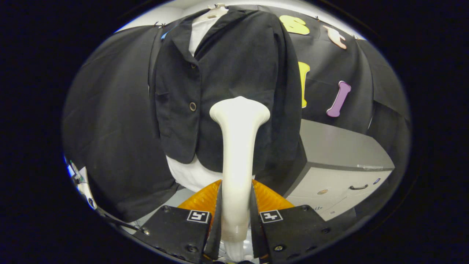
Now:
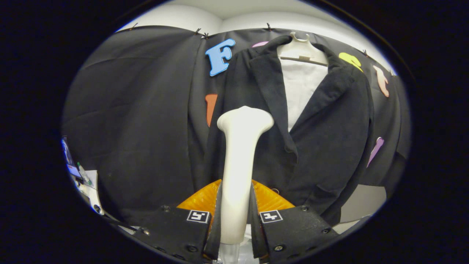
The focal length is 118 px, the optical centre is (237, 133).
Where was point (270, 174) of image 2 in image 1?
[184, 92]
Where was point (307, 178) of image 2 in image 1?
[213, 86]
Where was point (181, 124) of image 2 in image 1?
[144, 98]
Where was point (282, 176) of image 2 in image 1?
[192, 90]
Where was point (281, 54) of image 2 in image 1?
[195, 21]
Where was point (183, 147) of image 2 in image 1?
[149, 119]
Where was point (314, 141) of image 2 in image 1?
[210, 56]
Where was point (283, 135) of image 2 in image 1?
[184, 59]
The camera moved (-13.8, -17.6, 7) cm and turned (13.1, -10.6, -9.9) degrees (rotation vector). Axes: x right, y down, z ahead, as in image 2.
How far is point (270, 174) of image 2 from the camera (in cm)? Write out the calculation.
Match in image 1: (184, 92)
Lens distortion: too large to triangulate
Estimated depth ≈ 23.6 cm
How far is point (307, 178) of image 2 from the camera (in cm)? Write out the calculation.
Match in image 1: (213, 86)
Lens distortion: too large to triangulate
Estimated depth ≈ 20.3 cm
